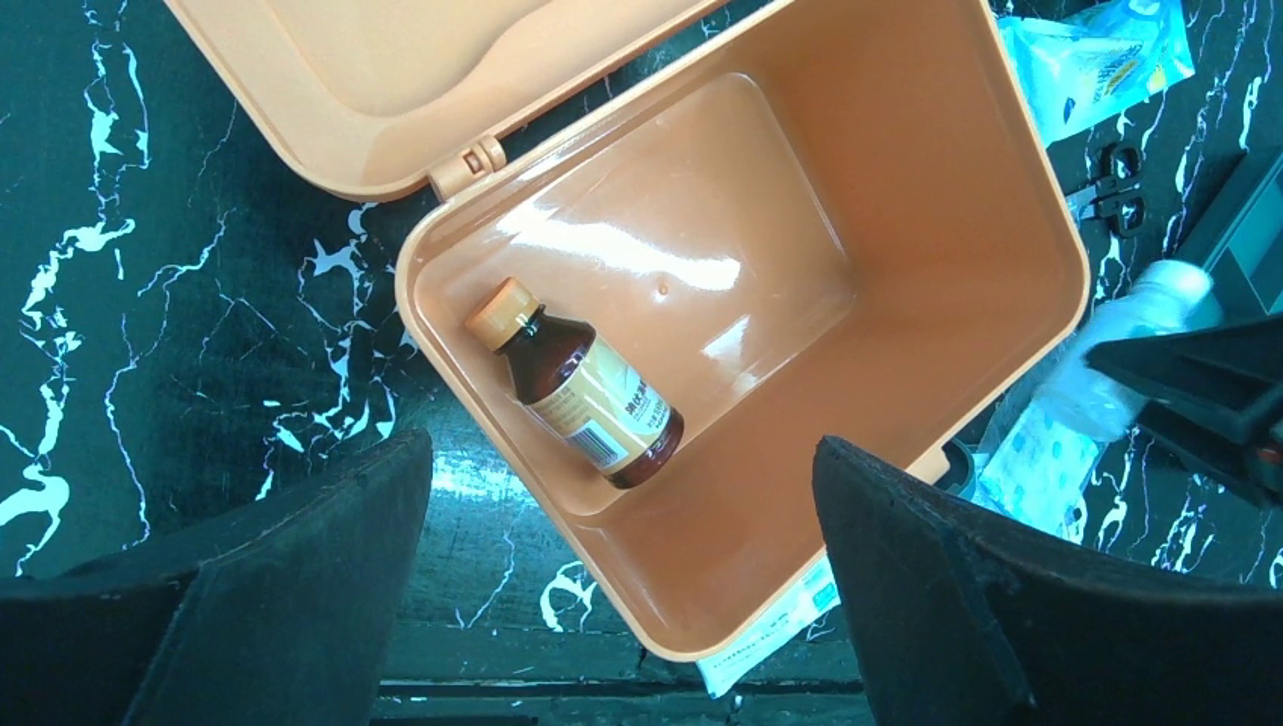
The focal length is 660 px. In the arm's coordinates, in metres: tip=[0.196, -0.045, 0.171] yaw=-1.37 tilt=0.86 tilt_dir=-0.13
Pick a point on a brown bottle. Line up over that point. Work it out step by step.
Brown bottle: at (581, 389)
Where the gripper would land: (511, 387)
Error right in the picture ≈ 0.025 m
Error up in the picture ≈ 0.000 m
Picture right, in the arm's axes = (cos(yaw), sin(yaw)) = (cos(-1.37), sin(-1.37)) = (0.199, -0.980)
Picture up, in the arm's axes = (-sin(yaw), cos(yaw)) = (0.980, 0.199)
Move = error right * picture right + error up * picture up = 0.025 * (0.199, -0.980) + 0.000 * (0.980, 0.199) = (0.005, -0.025) m
Goal = tip + move = (0.196, -0.045) + (0.005, -0.025) = (0.201, -0.070) m
Distance to move = sqrt(0.005^2 + (-0.025)^2) = 0.025 m
Lined up before the move (within 0.02 m)? 0.025 >= 0.02, so no
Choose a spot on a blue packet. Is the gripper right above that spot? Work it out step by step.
Blue packet: at (1093, 61)
Where the gripper would land: (511, 387)
Error right in the picture ≈ 0.328 m
Error up in the picture ≈ 0.175 m
Picture right, in the arm's axes = (cos(yaw), sin(yaw)) = (cos(-1.37), sin(-1.37)) = (0.199, -0.980)
Picture up, in the arm's axes = (-sin(yaw), cos(yaw)) = (0.980, 0.199)
Move = error right * picture right + error up * picture up = 0.328 * (0.199, -0.980) + 0.175 * (0.980, 0.199) = (0.237, -0.287) m
Goal = tip + move = (0.196, -0.045) + (0.237, -0.287) = (0.433, -0.332) m
Distance to move = sqrt(0.237^2 + (-0.287)^2) = 0.372 m
Lined up (within 0.02 m)? 0.372 >= 0.02, so no
